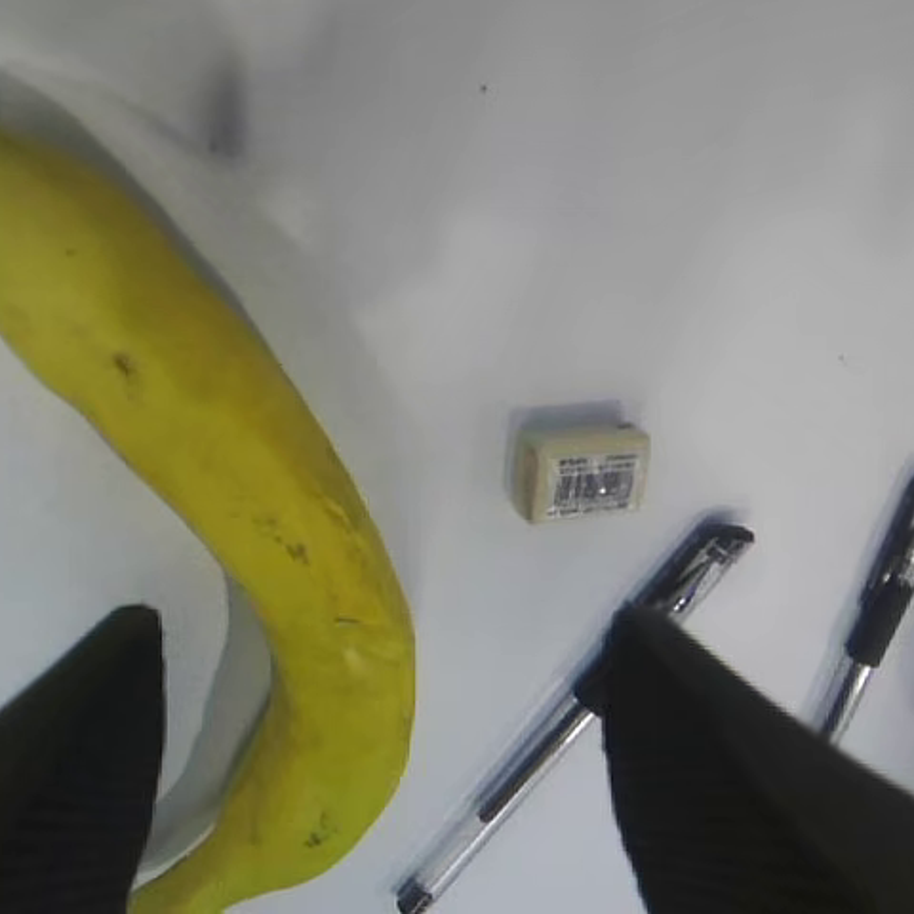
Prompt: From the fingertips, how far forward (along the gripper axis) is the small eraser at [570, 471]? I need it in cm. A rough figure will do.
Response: The small eraser at [570, 471]: 11cm.

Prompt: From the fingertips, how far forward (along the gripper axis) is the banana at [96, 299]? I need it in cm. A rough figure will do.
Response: The banana at [96, 299]: 5cm.

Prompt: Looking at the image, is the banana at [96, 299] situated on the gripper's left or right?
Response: Left for the banana at [96, 299].

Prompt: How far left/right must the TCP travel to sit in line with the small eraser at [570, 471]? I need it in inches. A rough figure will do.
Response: Should be 2in to the right.

